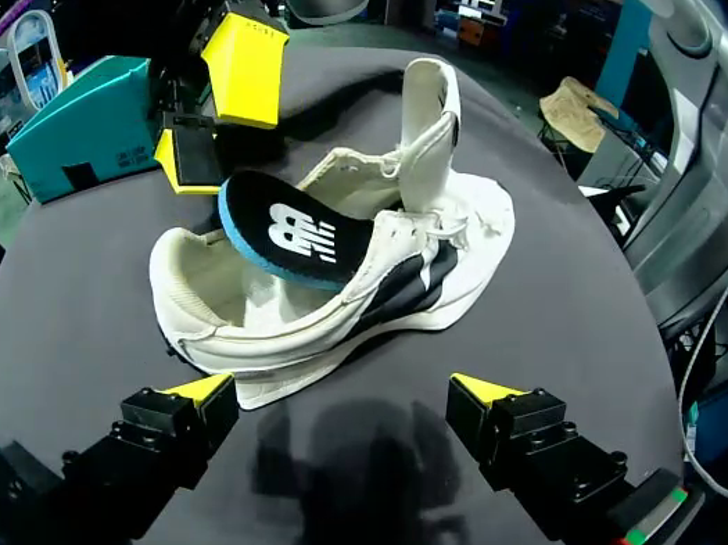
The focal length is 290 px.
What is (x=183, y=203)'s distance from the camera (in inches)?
10.64

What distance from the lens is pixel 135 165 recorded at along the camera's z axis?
284 millimetres

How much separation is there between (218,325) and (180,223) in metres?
0.203

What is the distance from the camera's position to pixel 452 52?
3.311 meters

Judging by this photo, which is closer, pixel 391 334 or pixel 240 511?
pixel 240 511

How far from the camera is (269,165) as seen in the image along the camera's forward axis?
310mm

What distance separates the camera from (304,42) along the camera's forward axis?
9.327 feet

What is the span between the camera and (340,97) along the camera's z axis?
0.430 m

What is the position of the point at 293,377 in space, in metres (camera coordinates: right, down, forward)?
(-0.044, 0.066, 0.173)

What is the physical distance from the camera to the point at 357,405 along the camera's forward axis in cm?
18.3

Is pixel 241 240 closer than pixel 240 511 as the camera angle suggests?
Yes

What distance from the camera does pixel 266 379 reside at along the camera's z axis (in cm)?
16.5

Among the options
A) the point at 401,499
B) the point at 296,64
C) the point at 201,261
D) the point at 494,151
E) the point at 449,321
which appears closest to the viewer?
the point at 201,261

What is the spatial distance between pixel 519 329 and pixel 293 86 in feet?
1.725

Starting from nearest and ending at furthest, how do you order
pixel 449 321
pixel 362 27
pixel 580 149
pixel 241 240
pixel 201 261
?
pixel 241 240 → pixel 201 261 → pixel 449 321 → pixel 580 149 → pixel 362 27

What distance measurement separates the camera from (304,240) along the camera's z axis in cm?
13.0

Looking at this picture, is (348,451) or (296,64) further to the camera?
(296,64)

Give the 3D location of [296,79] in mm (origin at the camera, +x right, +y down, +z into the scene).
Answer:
(-132, -380, 478)

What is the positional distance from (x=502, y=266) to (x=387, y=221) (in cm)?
18.1

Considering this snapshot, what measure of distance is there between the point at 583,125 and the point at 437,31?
439.5 centimetres

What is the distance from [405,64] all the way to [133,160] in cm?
63.6

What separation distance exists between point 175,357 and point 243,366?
10.1 centimetres

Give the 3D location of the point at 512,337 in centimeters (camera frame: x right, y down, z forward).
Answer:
(12.5, 5.4, 22.0)
